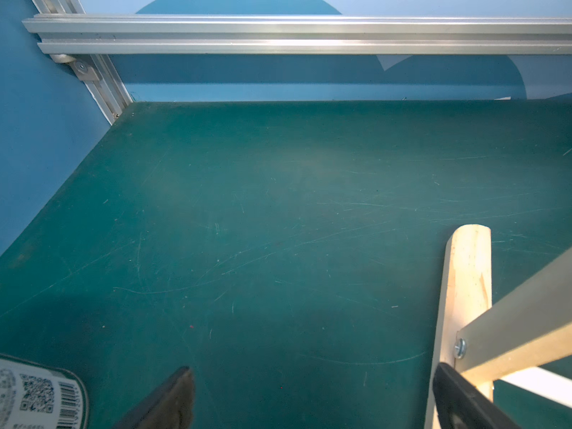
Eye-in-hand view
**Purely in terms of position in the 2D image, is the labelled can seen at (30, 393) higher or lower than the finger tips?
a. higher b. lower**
b. lower

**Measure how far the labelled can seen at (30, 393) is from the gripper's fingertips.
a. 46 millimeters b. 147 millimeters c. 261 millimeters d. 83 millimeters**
b. 147 millimeters

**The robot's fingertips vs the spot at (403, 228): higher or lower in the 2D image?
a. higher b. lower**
b. lower

